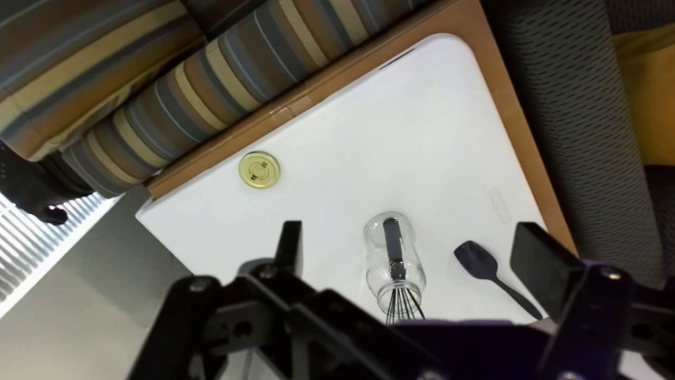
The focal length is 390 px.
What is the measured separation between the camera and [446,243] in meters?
0.702

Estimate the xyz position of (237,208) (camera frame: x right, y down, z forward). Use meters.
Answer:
(-0.178, 0.030, 0.688)

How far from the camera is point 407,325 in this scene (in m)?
0.095

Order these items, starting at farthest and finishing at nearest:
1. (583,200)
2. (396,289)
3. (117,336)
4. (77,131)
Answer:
(117,336) > (583,200) > (77,131) > (396,289)

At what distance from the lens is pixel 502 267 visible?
0.725 m

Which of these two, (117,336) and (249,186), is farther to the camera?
(117,336)

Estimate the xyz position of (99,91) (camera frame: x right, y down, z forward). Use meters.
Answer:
(-0.364, -0.155, 0.594)

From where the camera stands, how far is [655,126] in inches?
27.49

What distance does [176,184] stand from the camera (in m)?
0.696

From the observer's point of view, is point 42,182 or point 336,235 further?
point 42,182

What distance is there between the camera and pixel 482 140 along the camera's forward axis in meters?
0.608

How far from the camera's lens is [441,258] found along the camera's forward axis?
721 millimetres

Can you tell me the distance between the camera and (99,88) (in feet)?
1.948

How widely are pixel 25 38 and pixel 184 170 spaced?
0.921 ft

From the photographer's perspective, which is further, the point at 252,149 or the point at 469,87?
the point at 252,149

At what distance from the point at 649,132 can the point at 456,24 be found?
44.9 centimetres

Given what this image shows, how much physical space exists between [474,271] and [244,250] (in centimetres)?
42.7

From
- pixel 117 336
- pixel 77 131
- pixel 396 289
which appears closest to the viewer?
pixel 396 289

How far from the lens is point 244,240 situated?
28.46 inches

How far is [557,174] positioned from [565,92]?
16.0 cm

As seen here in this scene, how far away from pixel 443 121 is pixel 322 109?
0.187 metres

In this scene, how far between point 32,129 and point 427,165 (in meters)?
0.582

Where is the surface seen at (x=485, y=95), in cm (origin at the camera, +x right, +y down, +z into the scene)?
(22.1, -14.3, 57.6)
